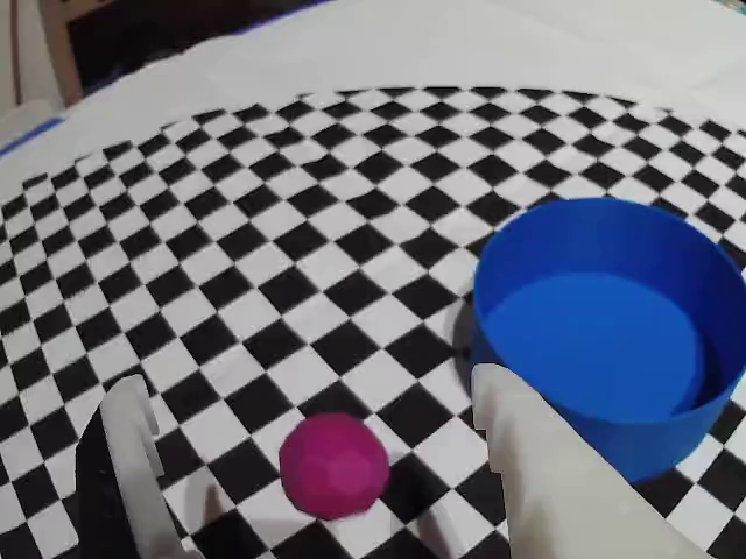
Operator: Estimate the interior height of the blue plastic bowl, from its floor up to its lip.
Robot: About 4.0 cm.
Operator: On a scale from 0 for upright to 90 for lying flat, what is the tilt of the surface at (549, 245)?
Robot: About 2 degrees.
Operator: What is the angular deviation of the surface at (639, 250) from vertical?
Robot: About 3 degrees.
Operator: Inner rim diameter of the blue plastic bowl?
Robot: About 9.8 cm.
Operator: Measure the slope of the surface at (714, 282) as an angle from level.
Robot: About 88 degrees.
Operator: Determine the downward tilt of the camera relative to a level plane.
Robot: About 46 degrees.
